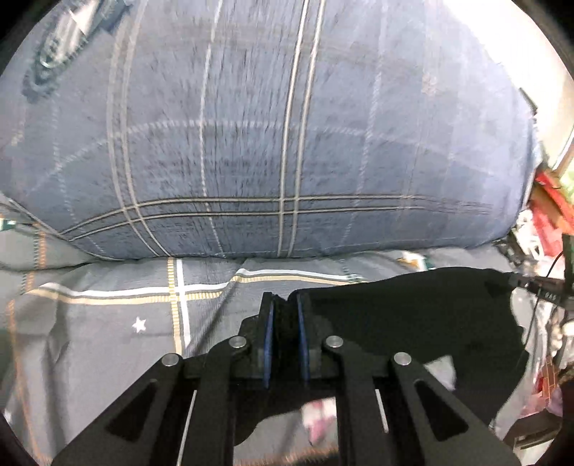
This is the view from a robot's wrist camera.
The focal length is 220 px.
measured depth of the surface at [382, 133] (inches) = 8
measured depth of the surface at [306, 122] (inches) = 7
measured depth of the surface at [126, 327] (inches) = 7
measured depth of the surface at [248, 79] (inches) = 6
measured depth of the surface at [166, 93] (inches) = 5
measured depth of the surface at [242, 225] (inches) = 9
